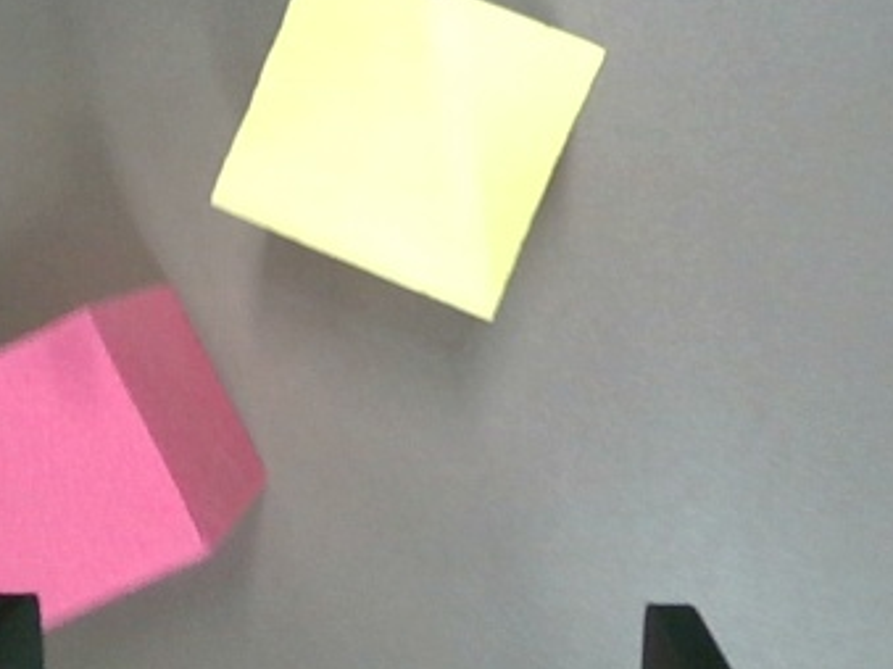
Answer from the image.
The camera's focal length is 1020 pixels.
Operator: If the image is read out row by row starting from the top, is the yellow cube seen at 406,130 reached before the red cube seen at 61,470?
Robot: yes
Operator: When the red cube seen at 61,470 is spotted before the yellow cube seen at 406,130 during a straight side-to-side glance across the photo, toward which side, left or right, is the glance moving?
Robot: right
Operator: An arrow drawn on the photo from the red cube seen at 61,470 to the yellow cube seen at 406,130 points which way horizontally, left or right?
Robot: right
